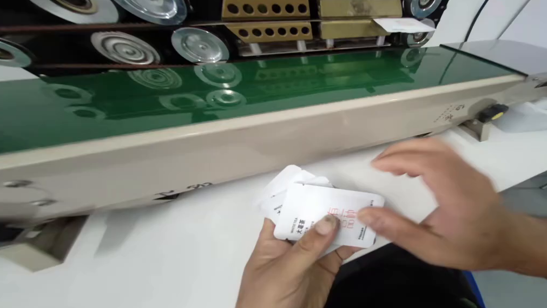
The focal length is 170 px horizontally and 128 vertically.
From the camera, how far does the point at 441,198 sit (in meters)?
0.075

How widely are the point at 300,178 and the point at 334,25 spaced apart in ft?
0.804

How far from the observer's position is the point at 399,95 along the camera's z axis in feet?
0.421

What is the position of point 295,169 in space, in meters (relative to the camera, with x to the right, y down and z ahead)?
(0.019, 0.019, 0.164)

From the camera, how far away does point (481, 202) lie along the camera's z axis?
0.061 metres

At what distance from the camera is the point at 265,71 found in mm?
253

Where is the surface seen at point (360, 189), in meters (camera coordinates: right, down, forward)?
(0.116, 0.068, 0.223)

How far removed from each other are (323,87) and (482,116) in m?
0.249

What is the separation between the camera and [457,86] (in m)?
0.118

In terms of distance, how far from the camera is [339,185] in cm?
23.3

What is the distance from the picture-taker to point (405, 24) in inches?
5.65

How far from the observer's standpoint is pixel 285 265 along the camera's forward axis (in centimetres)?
13.7

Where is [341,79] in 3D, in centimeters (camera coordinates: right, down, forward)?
(10.4, -16.4, 25.7)

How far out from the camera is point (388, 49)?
211 mm
